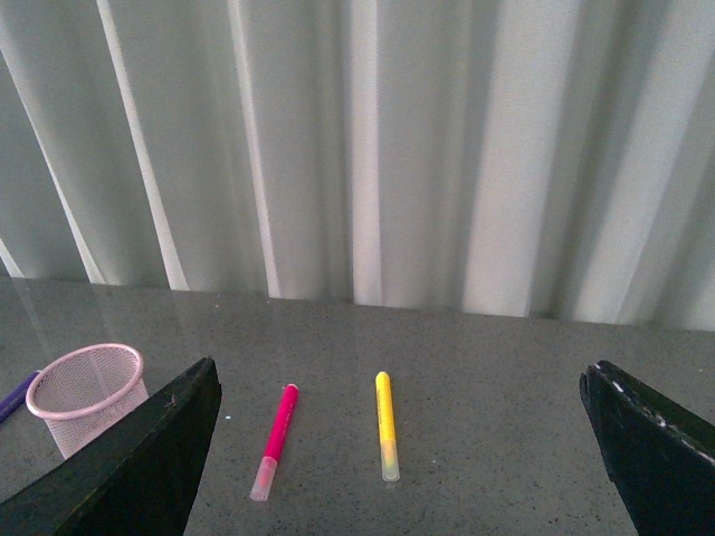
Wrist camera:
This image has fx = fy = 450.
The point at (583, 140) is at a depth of 54.1 centimeters.
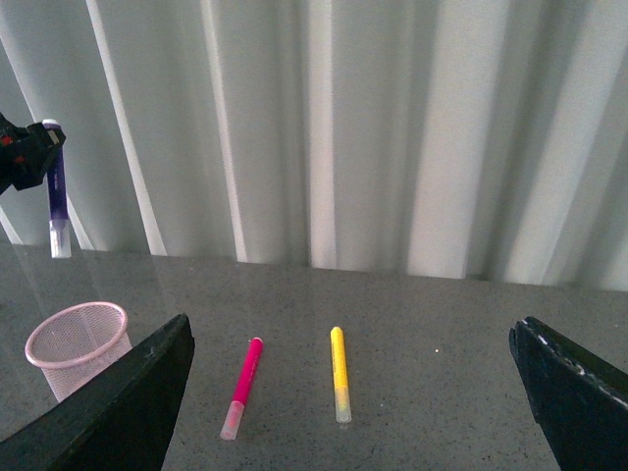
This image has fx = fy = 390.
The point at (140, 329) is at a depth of 53.8 centimeters.
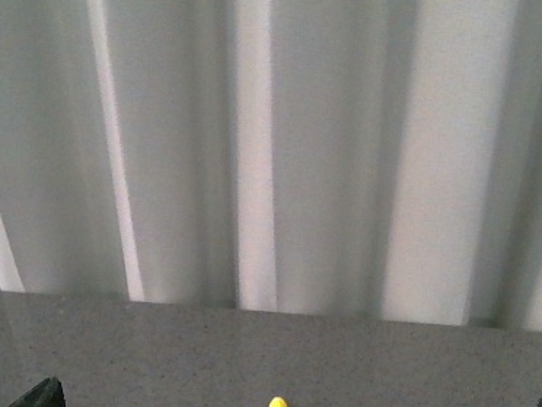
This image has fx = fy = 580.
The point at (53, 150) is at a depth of 64.2 centimeters.
